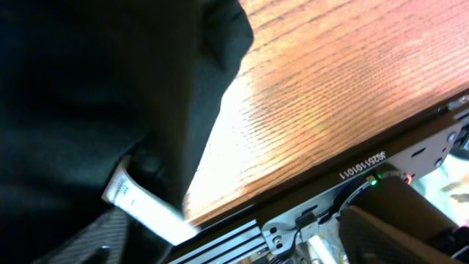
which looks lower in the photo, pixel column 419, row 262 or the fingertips Pixel column 419, row 262 is lower in the photo.
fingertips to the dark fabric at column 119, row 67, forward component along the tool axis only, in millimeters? 39 millimeters forward.
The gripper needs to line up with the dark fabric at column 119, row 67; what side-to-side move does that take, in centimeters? Maybe 5 centimeters to the left.
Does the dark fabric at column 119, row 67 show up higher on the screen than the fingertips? Yes.
